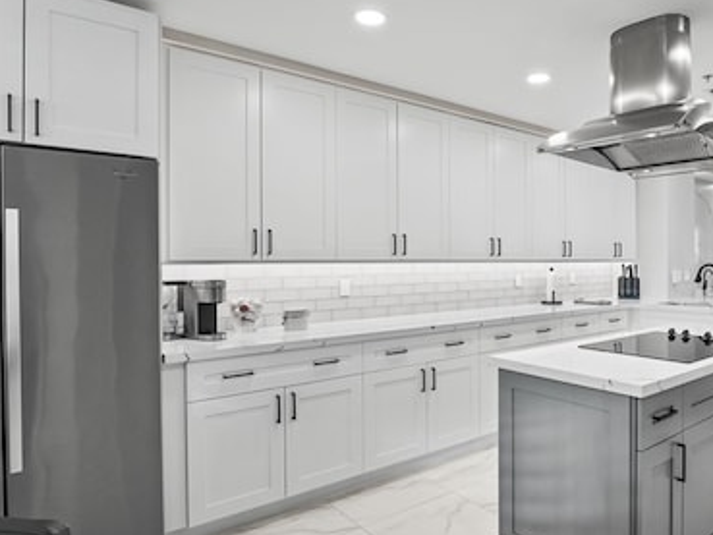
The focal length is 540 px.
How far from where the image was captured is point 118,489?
2468 millimetres

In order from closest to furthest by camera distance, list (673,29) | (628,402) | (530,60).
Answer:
(628,402) → (673,29) → (530,60)

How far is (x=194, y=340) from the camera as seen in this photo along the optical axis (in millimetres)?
3002

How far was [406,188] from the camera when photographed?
150 inches

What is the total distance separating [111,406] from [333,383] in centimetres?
108

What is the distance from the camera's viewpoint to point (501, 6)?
246cm

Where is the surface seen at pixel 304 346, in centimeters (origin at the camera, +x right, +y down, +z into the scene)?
(-25, 42, 298)

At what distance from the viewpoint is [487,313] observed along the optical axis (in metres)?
4.03

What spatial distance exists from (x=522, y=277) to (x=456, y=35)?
257 cm

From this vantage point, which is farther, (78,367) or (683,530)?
(78,367)

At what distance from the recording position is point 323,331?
130 inches

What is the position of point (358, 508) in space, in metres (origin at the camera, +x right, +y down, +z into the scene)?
(0.03, 1.31, 3.02)

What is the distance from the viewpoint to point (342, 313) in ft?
12.5

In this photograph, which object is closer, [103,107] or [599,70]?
[103,107]

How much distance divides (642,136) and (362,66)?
1.78 meters

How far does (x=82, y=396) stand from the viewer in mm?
2381

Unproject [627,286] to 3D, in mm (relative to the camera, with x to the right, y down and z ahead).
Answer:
(2696, 192, 5041)

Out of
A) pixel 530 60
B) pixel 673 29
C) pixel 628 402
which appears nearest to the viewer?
pixel 628 402

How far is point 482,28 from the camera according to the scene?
2707mm

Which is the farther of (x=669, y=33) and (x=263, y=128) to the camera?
(x=263, y=128)

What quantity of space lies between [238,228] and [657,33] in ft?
7.85

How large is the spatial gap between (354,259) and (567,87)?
188 cm

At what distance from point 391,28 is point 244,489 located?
2.43 meters
